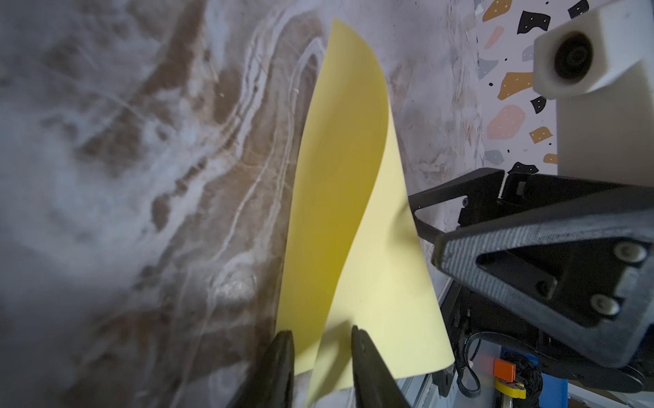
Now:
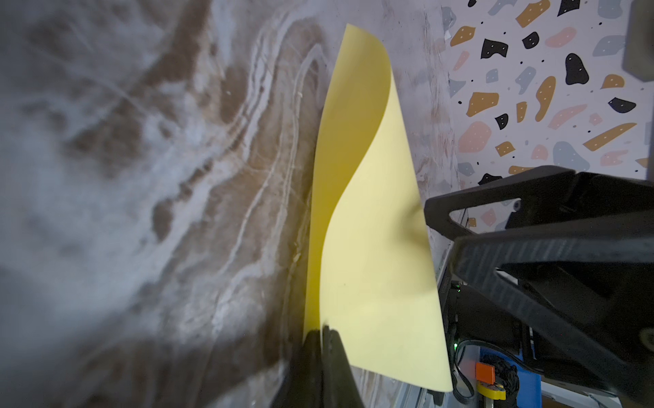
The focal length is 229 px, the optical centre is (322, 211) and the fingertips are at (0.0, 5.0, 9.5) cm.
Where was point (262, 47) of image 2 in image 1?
[257, 47]
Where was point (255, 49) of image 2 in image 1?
[249, 50]
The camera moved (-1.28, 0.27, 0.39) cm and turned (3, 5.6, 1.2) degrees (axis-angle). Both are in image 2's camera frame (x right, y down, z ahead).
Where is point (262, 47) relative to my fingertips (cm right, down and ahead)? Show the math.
Match in image 1: (257, 47)
Lens distortion: small
With the camera's turn undone = (257, 47) rotated by (-3, -5.6, -1.2) degrees = (232, 61)
Disparity in x = 232 - 262 = -30 px
Pixels from centre = 232 - 322 = -90 px
Depth = (focal length * move right - pixels from centre * move ahead) / disparity = (229 * (-1.28) - (-90) * 0.39) / (-30) = (-293.12 - (-35.1)) / (-30) = -258.02 / (-30) = 8.6 cm
Right of the camera ~ -2.2 cm
Down from the camera ~ -5.8 cm
From the fingertips = (right, down, depth) - fingertips = (-2.2, -5.8, 8.6) - (0.0, 5.0, 9.5) = (-2.2, -10.8, -0.9) cm
Is that point where the fingertips would close? no
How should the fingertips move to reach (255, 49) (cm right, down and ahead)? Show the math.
Match in image 1: (249, 50)
Lens distortion: small
With the camera's turn undone = (249, 50) rotated by (-3, -5.6, -1.2) degrees = (223, 64)
Disparity in x = 223 - 255 = -32 px
Pixels from centre = 223 - 322 = -99 px
Depth = (focal length * move right - pixels from centre * move ahead) / disparity = (229 * (-1.28) - (-99) * 0.39) / (-32) = (-293.12 - (-38.61)) / (-32) = -254.51 / (-32) = 8.0 cm
Right of the camera ~ -2.3 cm
Down from the camera ~ -5.3 cm
From the fingertips = (right, down, depth) - fingertips = (-2.3, -5.3, 8.0) - (0.0, 5.0, 9.5) = (-2.3, -10.3, -1.5) cm
Is that point where the fingertips would close? no
